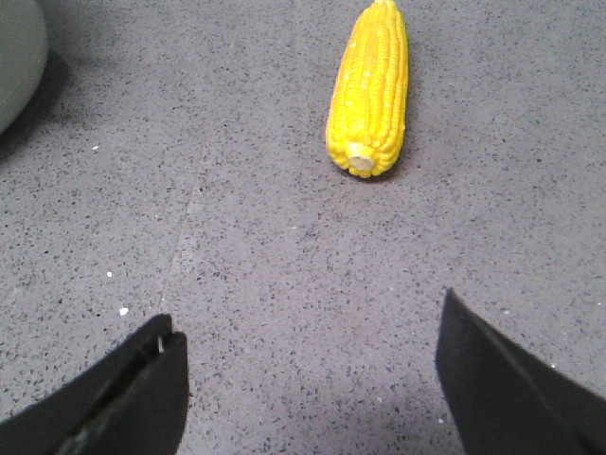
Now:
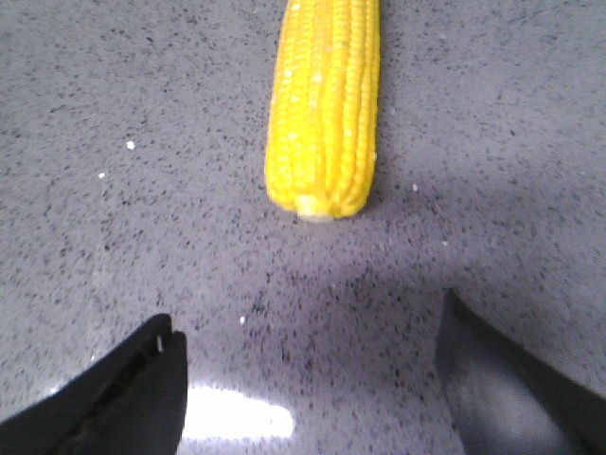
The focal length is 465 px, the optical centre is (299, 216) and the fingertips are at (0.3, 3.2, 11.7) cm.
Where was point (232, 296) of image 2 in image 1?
[291, 225]
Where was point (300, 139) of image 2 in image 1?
[354, 104]
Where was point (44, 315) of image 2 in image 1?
[148, 227]
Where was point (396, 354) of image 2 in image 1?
[417, 272]
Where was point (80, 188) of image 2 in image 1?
[187, 152]
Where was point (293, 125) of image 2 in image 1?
[349, 98]
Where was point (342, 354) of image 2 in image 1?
[374, 268]
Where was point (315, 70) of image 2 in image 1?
[365, 71]
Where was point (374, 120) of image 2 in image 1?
[404, 107]
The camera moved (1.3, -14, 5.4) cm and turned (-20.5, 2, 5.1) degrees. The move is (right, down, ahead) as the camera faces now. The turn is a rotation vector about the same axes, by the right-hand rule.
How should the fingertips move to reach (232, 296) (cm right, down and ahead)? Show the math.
Match in image 1: (291, 225)
Lens distortion: small
Corrected for the turn = (291, 225) rotated by (20.5, -2, -5.1) degrees = (267, 54)
Disparity in y = 54 − 296 = -242 px
Pixels from centre = 54 − 216 = -162 px
Depth = (focal length × move down − pixels from centre × move ahead) ÷ disparity = (465 × (-14) − (-162) × 5.4) ÷ (-242) = (-6510 − (-874.8)) ÷ (-242) = -5635.2 ÷ (-242) = 23.3 cm
Right of the camera = (x − centre x) × depth ÷ focal length = (232 − 299) × 23.3 ÷ 465 = -3.4 cm
Down from the camera = (y − centre y) × depth ÷ focal length = (296 − 216) × 23.3 ÷ 465 = 4.0 cm
From the fingertips = (right, down, depth) − fingertips = (-3.4, 4.0, 23.3) − (0.3, 3.2, 11.7) = (-3.7, 0.8, 11.6) cm
Between the fingers? no
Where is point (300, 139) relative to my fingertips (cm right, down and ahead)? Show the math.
Match in image 1: (354, 104)
Lens distortion: small
Corrected for the turn = (354, 104) rotated by (20.5, -2, -5.1) degrees = (325, -102)
Disparity in y = -102 − 139 = -241 px
Pixels from centre = -102 − 216 = -318 px
Depth = (focal length × move down − pixels from centre × move ahead) ÷ disparity = (465 × (-14) − (-318) × 5.4) ÷ (-241) = (-6510 − (-1717.2)) ÷ (-241) = -4792.8 ÷ (-241) = 19.9 cm
Right of the camera = (x − centre x) × depth ÷ focal length = (300 − 299) × 19.9 ÷ 465 = 0.0 cm
Down from the camera = (y − centre y) × depth ÷ focal length = (139 − 216) × 19.9 ÷ 465 = -3.3 cm
From the fingertips = (right, down, depth) − fingertips = (0.0, -3.3, 19.9) − (0.3, 3.2, 11.7) = (-0.3, -6.5, 8.2) cm
Between the fingers? no
